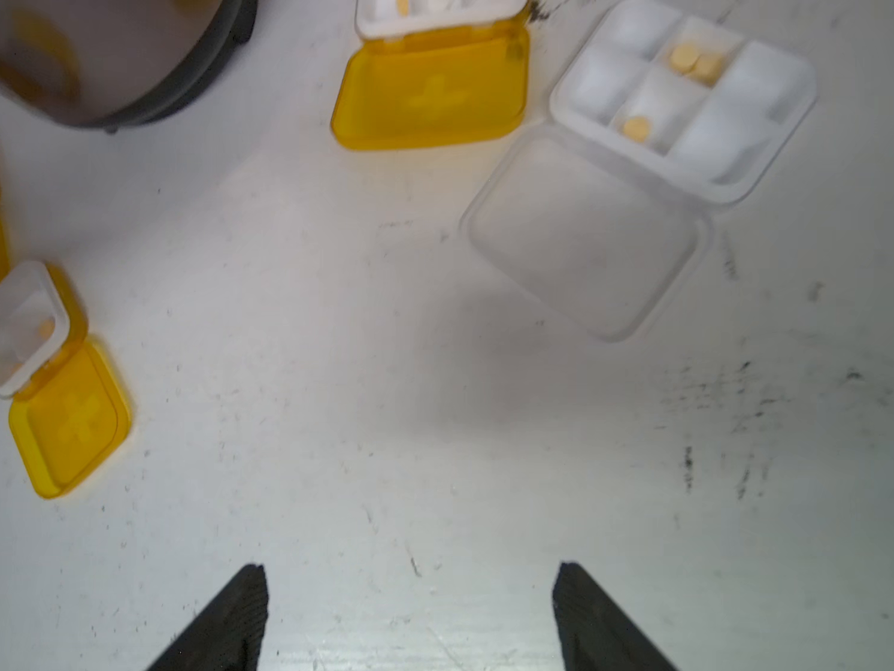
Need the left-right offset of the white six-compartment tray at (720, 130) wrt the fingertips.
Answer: Probably 13.3 centimeters right.
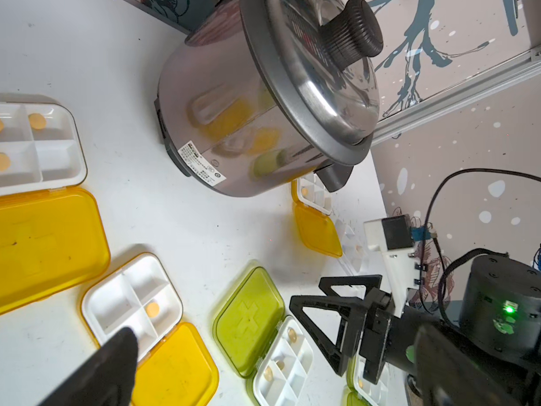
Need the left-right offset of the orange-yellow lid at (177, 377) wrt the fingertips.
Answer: Probably 8.6 centimeters left.
